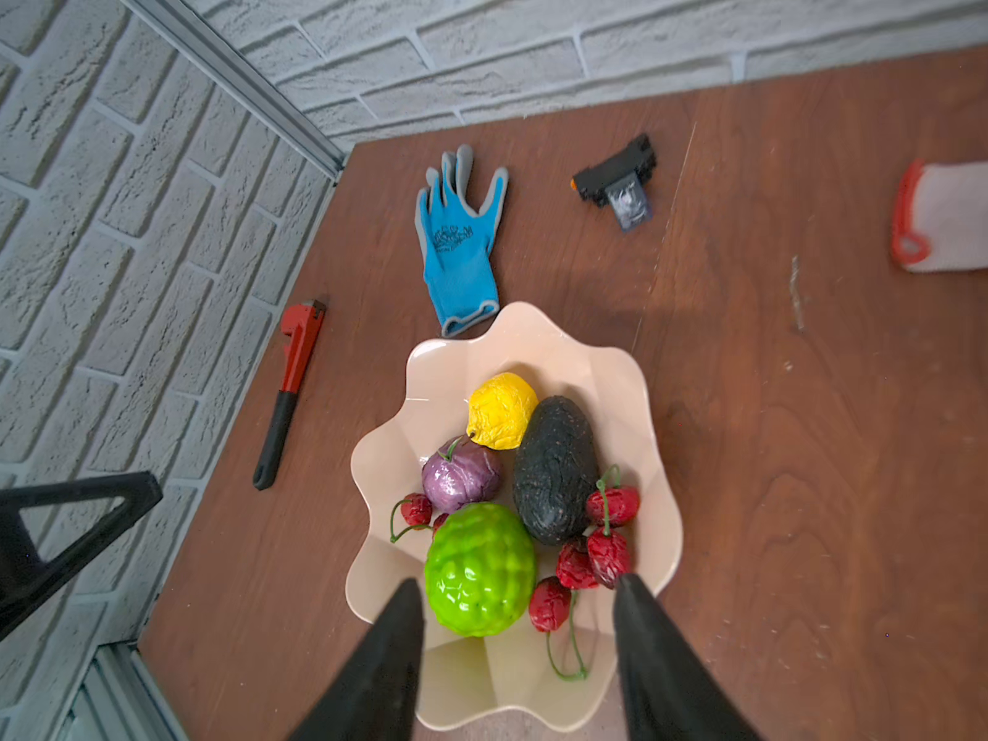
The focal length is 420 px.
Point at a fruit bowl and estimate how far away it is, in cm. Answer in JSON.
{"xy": [479, 675], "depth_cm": 26.6}
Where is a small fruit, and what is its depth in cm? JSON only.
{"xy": [573, 567], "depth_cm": 25.3}
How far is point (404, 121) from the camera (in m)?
0.585
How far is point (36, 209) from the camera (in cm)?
45.5
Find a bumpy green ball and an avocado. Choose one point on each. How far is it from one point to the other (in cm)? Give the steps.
Bumpy green ball: pixel (479, 567), depth: about 25.1 cm
Avocado: pixel (553, 459), depth: about 26.9 cm
Difference in the image plane: about 7.3 cm
Depth difference = 26.9 - 25.1 = 1.8 cm
Distance = sqrt(difference in the image plane^2 + depth difference^2) = sqrt(7.3^2 + 1.8^2) = 7.5 cm
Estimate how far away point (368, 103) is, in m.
0.575
